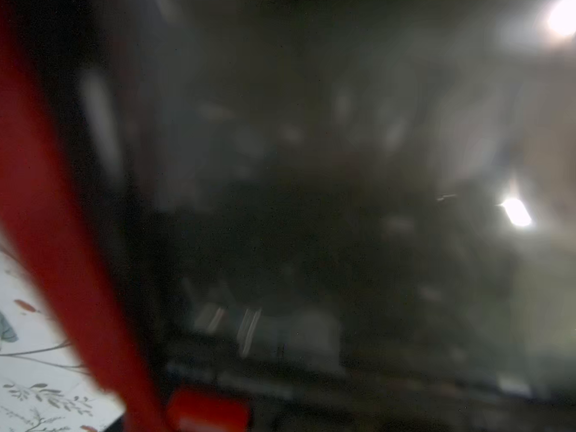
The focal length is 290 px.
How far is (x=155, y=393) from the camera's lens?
0.209 feet

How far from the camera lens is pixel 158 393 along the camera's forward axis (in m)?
0.06

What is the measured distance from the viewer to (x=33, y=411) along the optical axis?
0.653 ft

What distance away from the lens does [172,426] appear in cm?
6.4

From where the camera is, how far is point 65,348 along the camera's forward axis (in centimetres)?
14.6

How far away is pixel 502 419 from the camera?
61 millimetres

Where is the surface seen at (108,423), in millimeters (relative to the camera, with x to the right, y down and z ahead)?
(-115, 127, 195)

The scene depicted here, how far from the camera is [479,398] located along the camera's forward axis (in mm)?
63

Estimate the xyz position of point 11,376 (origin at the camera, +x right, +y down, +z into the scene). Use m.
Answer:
(-0.151, 0.083, 0.172)

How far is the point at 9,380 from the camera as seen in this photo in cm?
17.6

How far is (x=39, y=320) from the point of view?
0.442 feet

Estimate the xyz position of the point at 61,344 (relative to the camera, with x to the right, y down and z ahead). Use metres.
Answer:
(-0.105, 0.056, 0.143)
